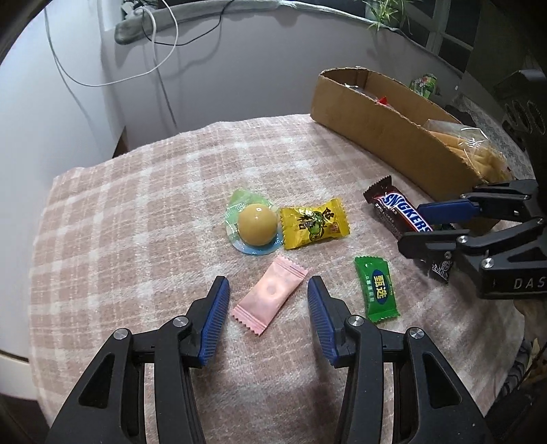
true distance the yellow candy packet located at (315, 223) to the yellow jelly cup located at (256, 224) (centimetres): 4
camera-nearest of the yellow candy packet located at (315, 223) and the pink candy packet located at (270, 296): pink candy packet
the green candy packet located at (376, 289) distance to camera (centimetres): 11
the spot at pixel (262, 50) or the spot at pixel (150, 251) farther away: spot at pixel (262, 50)
